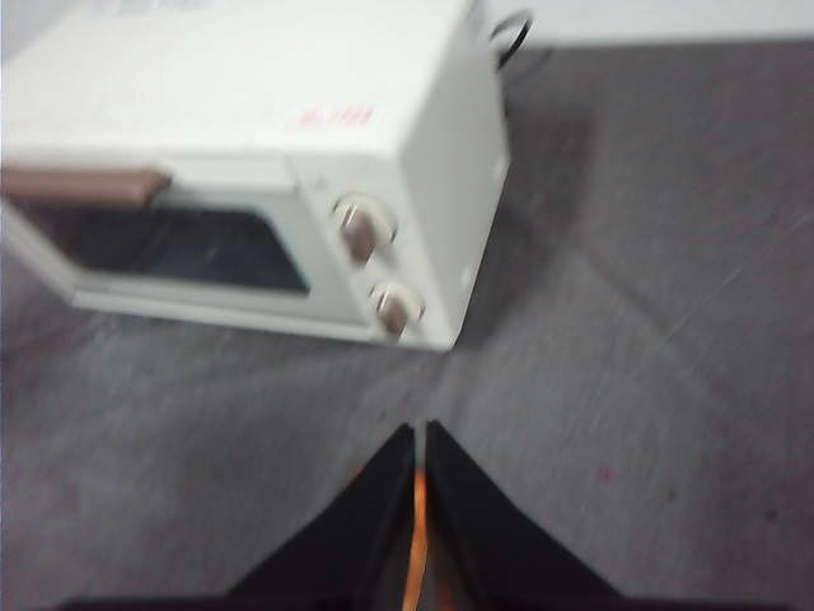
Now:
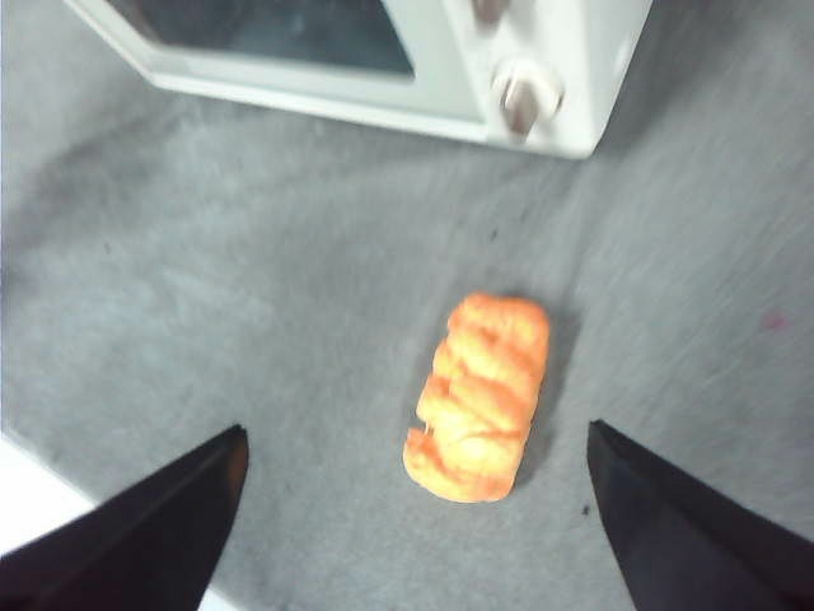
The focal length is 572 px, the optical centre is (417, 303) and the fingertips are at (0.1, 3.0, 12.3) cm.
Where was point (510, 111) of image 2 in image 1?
[384, 317]
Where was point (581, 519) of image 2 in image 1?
out of view
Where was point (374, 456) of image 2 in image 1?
out of view
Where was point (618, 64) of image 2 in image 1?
[464, 284]
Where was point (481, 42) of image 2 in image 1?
[357, 270]
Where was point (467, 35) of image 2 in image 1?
[346, 265]
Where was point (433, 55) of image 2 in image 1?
[323, 278]
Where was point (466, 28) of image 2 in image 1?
[345, 261]
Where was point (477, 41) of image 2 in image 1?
[354, 269]
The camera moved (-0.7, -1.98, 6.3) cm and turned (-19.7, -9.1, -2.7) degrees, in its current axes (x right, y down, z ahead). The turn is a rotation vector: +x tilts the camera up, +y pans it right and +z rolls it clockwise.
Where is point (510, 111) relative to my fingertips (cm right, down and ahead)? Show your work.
Same point in image 1: (384, 317)
Lens distortion: small
Corrected for the turn = (384, 317) rotated by (19.7, 9.1, 2.7) degrees = (481, 114)
Parallax in x = 481 - 510 = -29 px
Pixels from centre = 481 - 417 = 64 px
Depth = (focal length × move right - pixels from centre × move ahead) / parallax = (572 × (-0.7) - 64 × 6.3) / (-29) = (-400.4 - 403.2) / (-29) = -803.6 / (-29) = 27.7 cm
Right of the camera = (x - centre x) × depth / focal length = (510 - 417) × 27.7 / 572 = 4.5 cm
Down from the camera = (y - centre y) × depth / focal length = (111 - 303) × 27.7 / 572 = -9.3 cm
From the fingertips = (right, down, depth) - fingertips = (4.5, -9.3, 27.7) - (0.1, 3.0, 12.3) = (4.4, -12.3, 15.4) cm
If I closed now, would that point be between the fingertips? no
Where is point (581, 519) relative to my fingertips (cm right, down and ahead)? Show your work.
Same point in image 1: out of view, so can't triangulate
Estimated depth ≈ 28.3 cm
Right of the camera = (x - centre x) × depth / focal length = (581 - 417) × 28.3 / 572 = 8.1 cm
Down from the camera = (y - centre y) × depth / focal length = (519 - 303) × 28.3 / 572 = 10.7 cm
From the fingertips = (right, down, depth) - fingertips = (8.1, 10.7, 28.3) - (0.1, 3.0, 12.3) = (8.0, 7.7, 16.0) cm
If I closed now, would that point be between the fingertips? no
